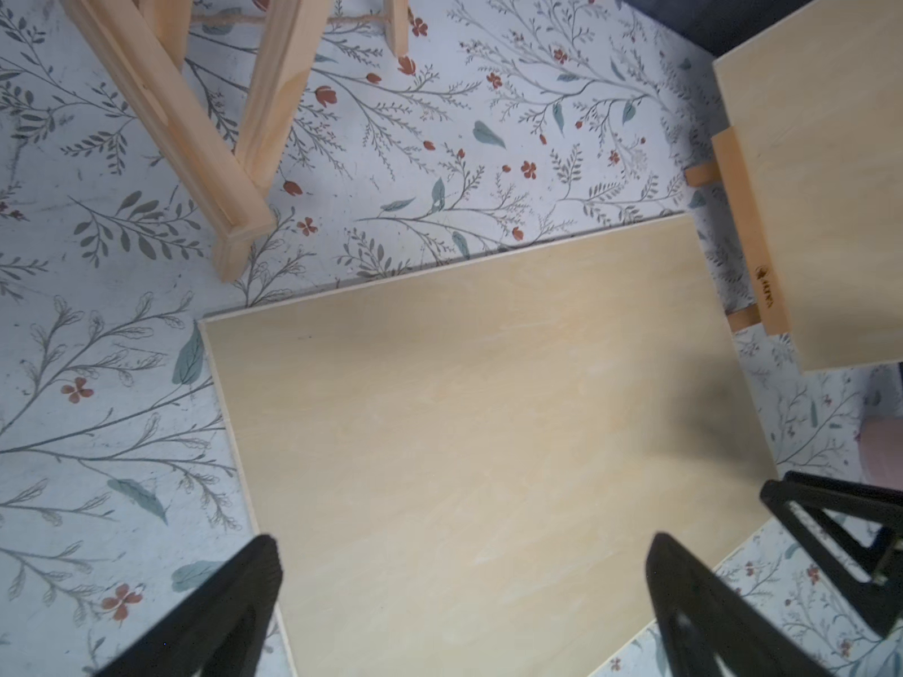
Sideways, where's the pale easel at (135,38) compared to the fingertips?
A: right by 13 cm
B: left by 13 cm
B: left by 13 cm
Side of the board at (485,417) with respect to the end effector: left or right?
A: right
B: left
A: right
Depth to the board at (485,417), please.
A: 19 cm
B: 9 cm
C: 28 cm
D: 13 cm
C: 28 cm
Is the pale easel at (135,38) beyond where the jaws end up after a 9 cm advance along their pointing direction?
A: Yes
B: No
A: Yes
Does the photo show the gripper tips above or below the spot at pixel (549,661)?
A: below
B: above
B: above
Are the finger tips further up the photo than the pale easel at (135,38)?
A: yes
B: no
B: no
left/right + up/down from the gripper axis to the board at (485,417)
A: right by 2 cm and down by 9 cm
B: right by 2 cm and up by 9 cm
A: right by 2 cm and down by 9 cm
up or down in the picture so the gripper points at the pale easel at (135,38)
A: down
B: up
B: up
